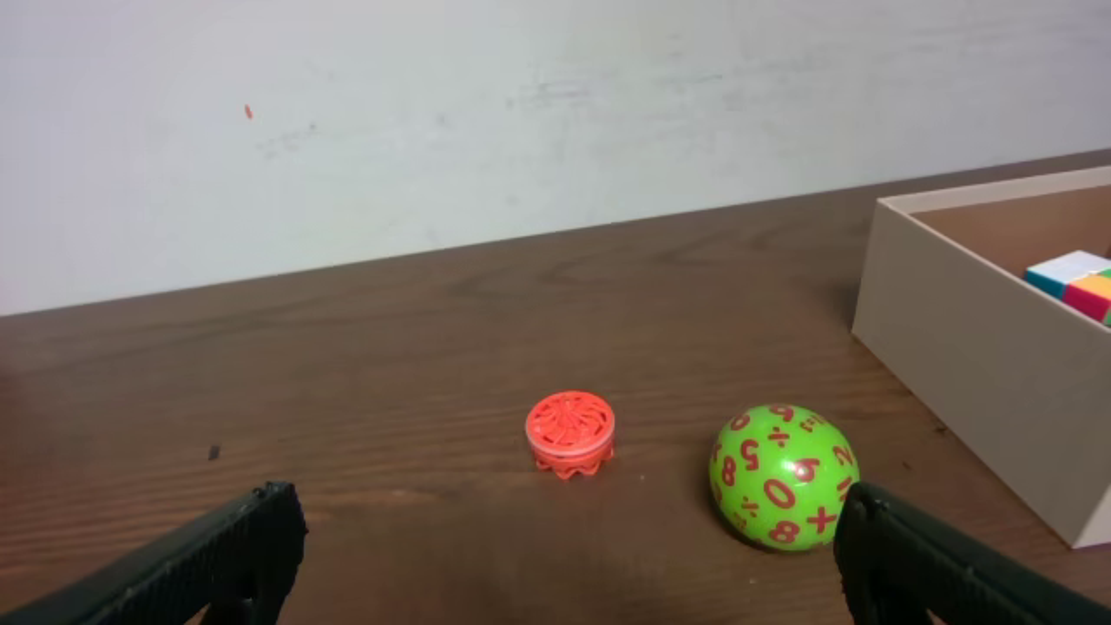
If x runs from the photo's left edge rightward, is the ball's x minus the orange disc's x negative? No
If the ball were nudged slightly to the left from the camera's view, would the ball and the orange disc end up closer together or further apart? Closer together
